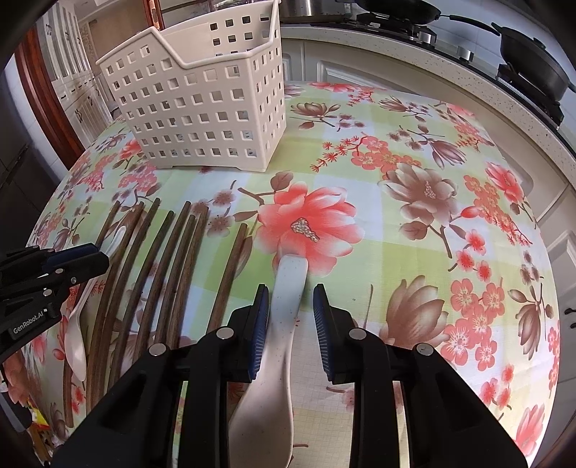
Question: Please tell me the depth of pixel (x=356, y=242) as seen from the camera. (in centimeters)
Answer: 15.0 centimeters

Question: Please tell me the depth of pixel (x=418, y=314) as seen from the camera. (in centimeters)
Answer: 11.9 centimeters

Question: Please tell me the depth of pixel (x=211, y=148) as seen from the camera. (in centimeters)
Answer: 17.5 centimeters

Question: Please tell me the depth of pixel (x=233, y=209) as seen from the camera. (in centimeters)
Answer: 17.2 centimeters

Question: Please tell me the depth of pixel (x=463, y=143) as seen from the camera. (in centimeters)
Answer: 21.9 centimeters

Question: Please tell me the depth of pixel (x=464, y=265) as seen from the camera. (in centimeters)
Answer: 13.2 centimeters

